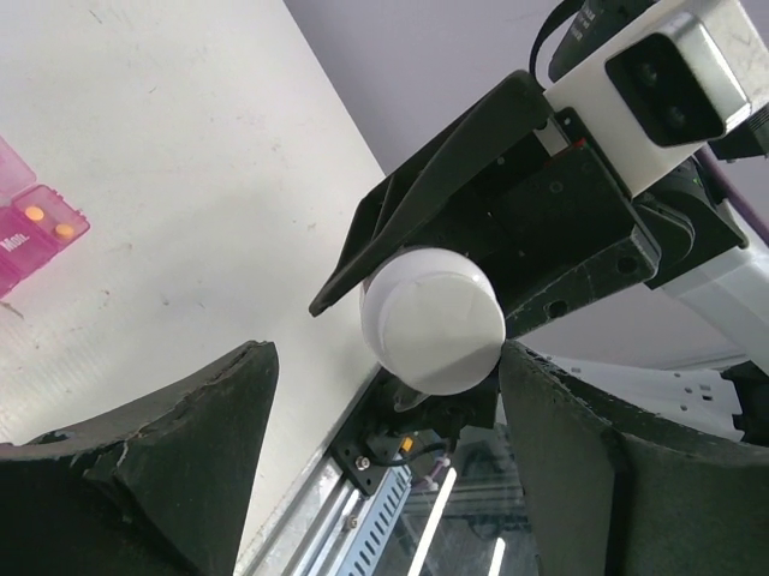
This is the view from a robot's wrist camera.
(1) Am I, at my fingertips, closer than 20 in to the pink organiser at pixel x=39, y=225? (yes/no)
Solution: yes
